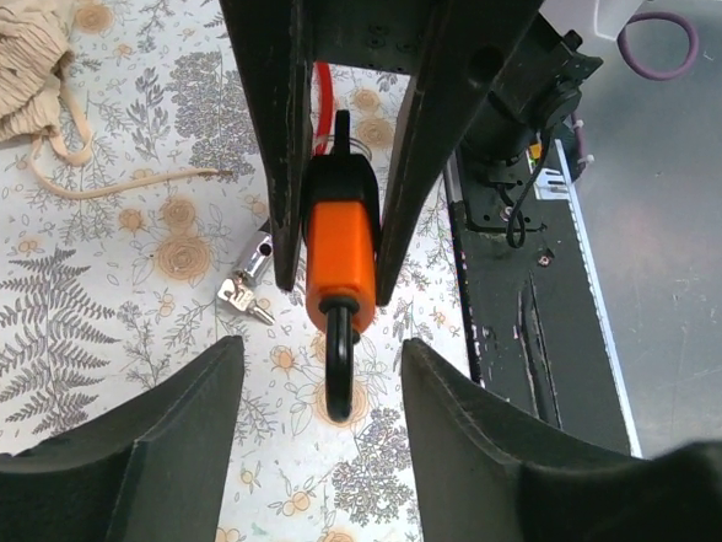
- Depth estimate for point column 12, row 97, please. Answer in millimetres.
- approx. 417 mm
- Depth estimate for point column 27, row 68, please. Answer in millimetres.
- approx. 418 mm
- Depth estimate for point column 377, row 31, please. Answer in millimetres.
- approx. 156 mm
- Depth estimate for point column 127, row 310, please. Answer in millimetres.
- approx. 398 mm
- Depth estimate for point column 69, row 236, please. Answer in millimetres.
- approx. 413 mm
